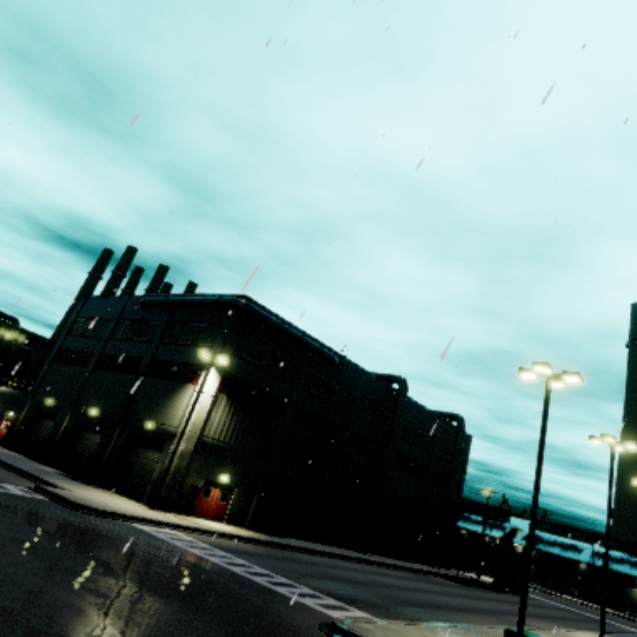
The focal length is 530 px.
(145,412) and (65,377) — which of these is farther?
(65,377)

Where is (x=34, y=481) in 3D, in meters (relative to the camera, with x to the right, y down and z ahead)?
(-16.57, 9.33, 35.87)

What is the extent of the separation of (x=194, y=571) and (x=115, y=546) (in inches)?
124

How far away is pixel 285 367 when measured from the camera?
44829mm

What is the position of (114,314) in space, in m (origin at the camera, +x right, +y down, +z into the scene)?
(-18.28, -0.72, 51.88)

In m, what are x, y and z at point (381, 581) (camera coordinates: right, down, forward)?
(4.23, 16.21, 35.95)

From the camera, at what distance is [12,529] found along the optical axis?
2024 centimetres

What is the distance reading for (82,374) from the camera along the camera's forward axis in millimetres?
50822

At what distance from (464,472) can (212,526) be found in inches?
1536

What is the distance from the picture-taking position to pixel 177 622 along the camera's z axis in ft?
47.8

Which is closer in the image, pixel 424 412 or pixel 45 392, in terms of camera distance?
pixel 45 392

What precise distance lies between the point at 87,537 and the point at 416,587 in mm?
23674

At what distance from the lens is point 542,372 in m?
20.7

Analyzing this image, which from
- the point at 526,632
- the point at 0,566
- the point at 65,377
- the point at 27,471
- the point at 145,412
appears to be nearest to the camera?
the point at 0,566

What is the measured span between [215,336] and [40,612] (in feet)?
95.5

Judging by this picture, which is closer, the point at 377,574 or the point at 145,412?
the point at 377,574

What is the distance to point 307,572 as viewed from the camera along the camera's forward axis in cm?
3016

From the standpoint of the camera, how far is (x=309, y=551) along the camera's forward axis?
40.5 m

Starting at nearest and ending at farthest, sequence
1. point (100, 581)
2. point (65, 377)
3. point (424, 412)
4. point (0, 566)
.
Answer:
point (0, 566)
point (100, 581)
point (65, 377)
point (424, 412)

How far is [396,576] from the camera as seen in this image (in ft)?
138

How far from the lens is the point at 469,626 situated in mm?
25104

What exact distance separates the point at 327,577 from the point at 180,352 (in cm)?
1991

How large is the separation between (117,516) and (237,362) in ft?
44.4
